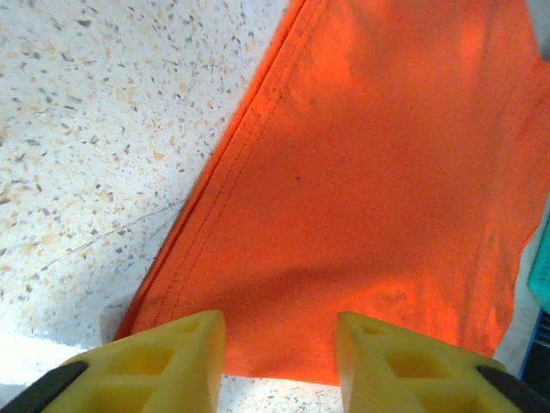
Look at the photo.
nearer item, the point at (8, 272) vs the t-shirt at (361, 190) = point at (8, 272)
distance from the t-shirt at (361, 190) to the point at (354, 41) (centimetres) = 10.5
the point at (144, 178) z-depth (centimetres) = 15.5
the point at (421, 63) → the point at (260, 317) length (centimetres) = 24.2
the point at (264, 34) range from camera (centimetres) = 18.2
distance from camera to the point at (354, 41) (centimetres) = 22.5
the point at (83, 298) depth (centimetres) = 14.7
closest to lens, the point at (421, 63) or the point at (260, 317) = point at (260, 317)
